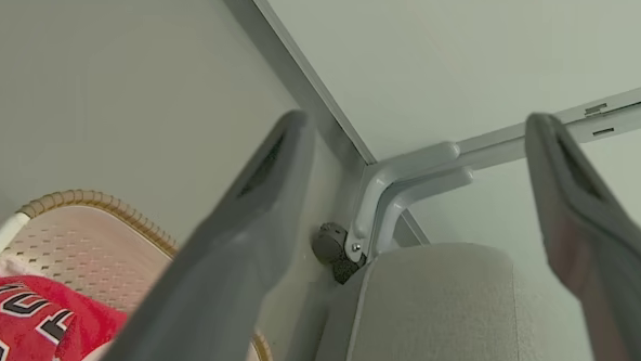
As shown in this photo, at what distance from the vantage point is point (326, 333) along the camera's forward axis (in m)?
0.80

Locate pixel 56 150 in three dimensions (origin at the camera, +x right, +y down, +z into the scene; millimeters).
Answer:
(-268, -34, 592)

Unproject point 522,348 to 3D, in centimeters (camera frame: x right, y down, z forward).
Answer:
(24.3, 20.1, 64.0)

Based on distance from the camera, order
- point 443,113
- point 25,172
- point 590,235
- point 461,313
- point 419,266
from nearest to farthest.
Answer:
point 590,235, point 25,172, point 461,313, point 419,266, point 443,113

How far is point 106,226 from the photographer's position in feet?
1.52

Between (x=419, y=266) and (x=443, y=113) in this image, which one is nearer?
(x=419, y=266)

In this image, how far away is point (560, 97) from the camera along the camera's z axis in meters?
0.81

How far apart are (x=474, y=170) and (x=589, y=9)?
1.192 ft

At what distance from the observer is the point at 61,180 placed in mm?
588

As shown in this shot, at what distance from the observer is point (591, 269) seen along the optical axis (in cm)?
7.2

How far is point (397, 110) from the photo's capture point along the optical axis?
904 mm

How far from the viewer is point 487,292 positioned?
2.279 feet

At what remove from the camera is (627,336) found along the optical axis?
6.2 cm

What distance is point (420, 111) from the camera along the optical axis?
895 mm

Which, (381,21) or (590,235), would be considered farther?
(381,21)

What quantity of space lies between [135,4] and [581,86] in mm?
663

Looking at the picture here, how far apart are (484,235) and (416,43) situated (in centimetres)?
46.5

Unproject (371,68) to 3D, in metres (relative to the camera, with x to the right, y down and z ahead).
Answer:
(0.086, -0.183, 0.857)

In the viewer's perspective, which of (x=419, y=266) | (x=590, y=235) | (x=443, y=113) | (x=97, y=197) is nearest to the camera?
(x=590, y=235)

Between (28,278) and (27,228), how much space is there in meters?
0.09

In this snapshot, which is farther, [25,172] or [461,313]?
[461,313]

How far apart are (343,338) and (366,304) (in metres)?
0.05

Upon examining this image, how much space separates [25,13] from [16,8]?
10 mm
